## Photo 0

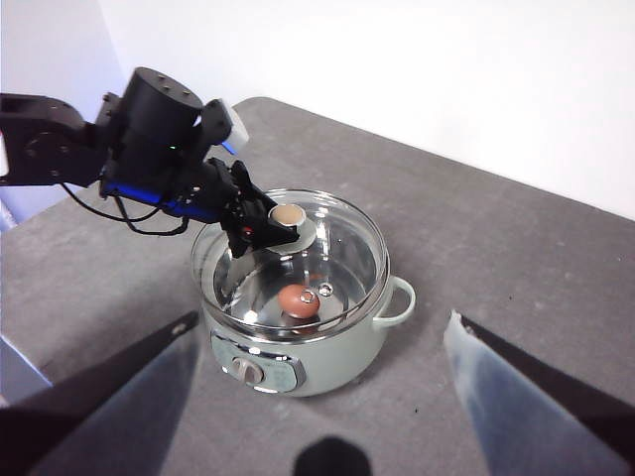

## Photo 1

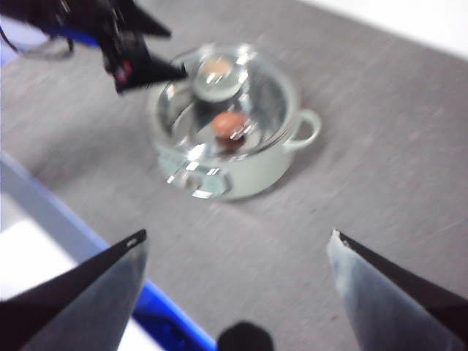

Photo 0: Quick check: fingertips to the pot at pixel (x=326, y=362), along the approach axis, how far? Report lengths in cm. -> 30.0
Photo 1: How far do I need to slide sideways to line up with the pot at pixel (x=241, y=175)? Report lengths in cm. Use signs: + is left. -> -0.4
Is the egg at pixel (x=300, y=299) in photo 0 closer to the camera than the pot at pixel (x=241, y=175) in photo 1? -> No
